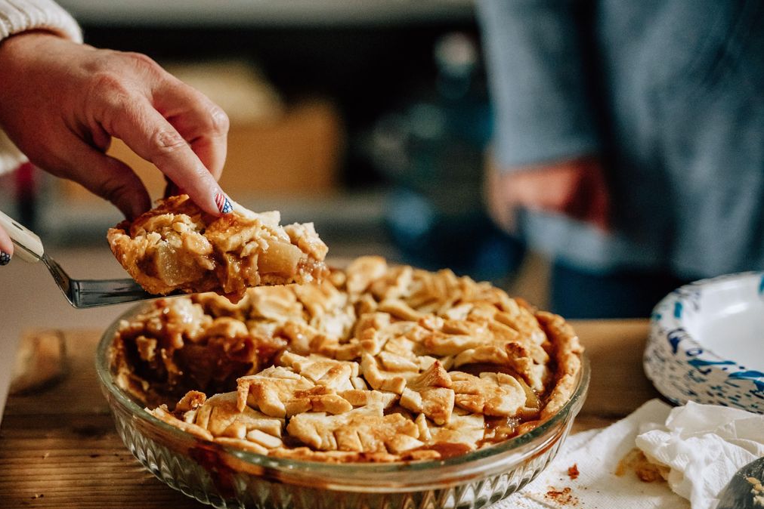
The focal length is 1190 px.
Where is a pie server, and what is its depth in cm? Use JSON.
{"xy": [61, 277], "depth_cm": 63.3}
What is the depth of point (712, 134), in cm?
88.8
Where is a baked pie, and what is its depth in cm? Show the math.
Position in the image: (352, 367)
Endpoints: (115, 367), (579, 363)
Size in the image = sqrt((579 - 115)**2 + (367 - 363)**2) = 464 px
Real size ~ 25.0 cm
Distance = focal length * real size / size in the image = 1190 * 25.0 / 464 = 64.1 cm
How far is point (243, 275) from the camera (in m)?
0.61
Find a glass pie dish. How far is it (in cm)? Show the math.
Position in the image: (331, 481)
Endpoints: (124, 443), (527, 481)
Size in the image = sqrt((527 - 124)**2 + (481 - 443)**2) = 405 px
Real size ~ 18.8 cm
Distance = focal length * real size / size in the image = 1190 * 18.8 / 405 = 55.2 cm
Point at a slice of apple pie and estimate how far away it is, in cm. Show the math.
Position in the image: (215, 250)
Endpoints: (110, 245), (324, 254)
Size in the image = sqrt((324 - 110)**2 + (254 - 245)**2) = 214 px
Real size ~ 11.0 cm
Distance = focal length * real size / size in the image = 1190 * 11.0 / 214 = 61.2 cm
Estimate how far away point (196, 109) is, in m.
0.66
